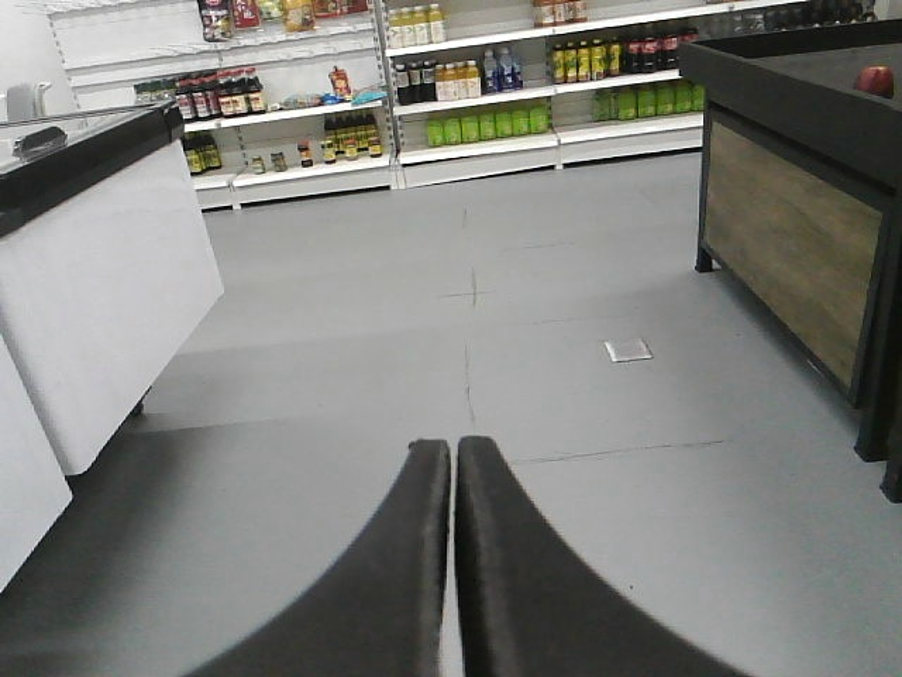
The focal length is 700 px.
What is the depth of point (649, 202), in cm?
318.2
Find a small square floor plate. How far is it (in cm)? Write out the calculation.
Position in the image: (634, 349)
Endpoints: (608, 351), (649, 349)
Size in pixels = sqrt((649 - 608)^2 + (351 - 349)^2) = 41 px
Actual size: about 11.5 cm
Depth = focal length * actual size / size in pixels = 700 * 11.5 / 41 = 196.3 cm
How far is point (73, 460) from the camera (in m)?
1.22
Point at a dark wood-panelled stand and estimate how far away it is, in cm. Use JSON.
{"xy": [799, 219], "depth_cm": 164.8}
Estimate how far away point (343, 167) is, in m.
3.93
